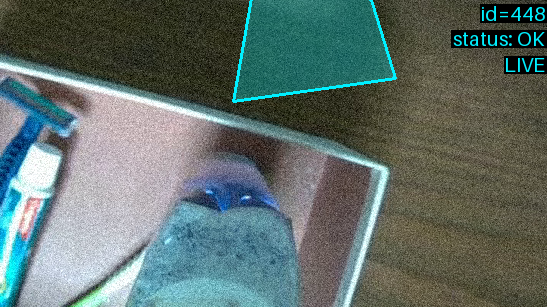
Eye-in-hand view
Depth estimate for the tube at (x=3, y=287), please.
0.232 m

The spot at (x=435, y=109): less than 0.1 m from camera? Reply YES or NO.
NO

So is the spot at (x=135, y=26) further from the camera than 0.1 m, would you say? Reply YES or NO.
YES

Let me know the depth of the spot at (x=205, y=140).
0.248 m

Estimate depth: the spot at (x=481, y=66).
0.259 m

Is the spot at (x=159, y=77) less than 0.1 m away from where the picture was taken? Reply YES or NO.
NO

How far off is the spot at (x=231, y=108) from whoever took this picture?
0.250 m

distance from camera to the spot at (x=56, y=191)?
0.244 m

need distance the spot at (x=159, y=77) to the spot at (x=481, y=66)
0.157 m

